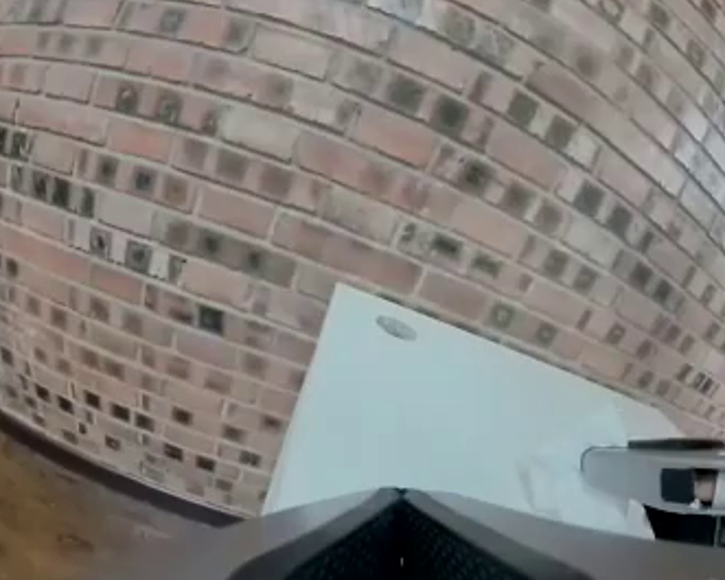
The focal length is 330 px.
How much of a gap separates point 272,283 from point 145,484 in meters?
0.647

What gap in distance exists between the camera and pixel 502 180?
0.453m

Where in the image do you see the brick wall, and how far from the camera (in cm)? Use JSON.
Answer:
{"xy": [461, 51], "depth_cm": 39.7}

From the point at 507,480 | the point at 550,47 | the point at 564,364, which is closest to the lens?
the point at 507,480

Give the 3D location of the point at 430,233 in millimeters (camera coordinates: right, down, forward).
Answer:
(100, -86, 482)

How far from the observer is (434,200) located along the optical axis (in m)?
0.467

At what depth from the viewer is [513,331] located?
1.741 ft

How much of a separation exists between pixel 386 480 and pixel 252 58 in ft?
1.709

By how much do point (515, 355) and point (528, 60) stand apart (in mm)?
464

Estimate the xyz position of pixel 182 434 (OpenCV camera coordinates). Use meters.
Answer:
(-0.381, 0.293, 0.611)

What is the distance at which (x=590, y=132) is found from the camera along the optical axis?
0.421 metres

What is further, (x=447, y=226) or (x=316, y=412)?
(x=447, y=226)

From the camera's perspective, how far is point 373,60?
407 mm

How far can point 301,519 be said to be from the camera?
76mm

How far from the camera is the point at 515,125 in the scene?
0.426m

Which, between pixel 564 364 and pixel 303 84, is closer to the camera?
pixel 303 84

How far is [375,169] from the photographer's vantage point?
455 mm

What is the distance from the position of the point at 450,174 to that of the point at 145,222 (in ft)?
1.538
